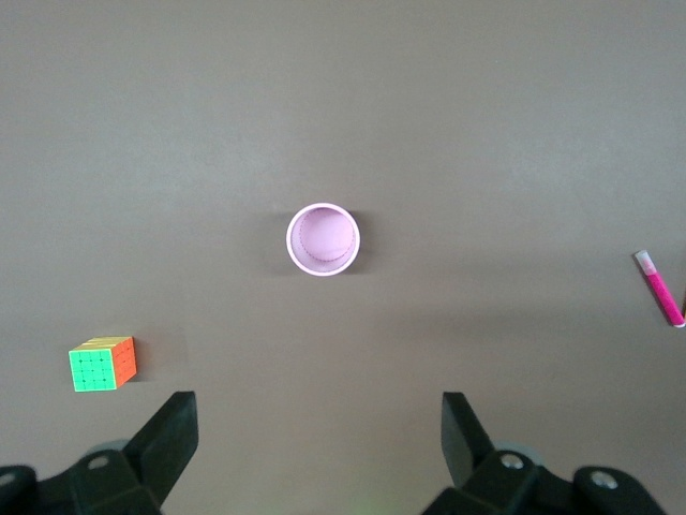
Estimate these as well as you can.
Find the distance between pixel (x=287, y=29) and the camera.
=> 565 millimetres.
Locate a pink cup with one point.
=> (x=323, y=239)
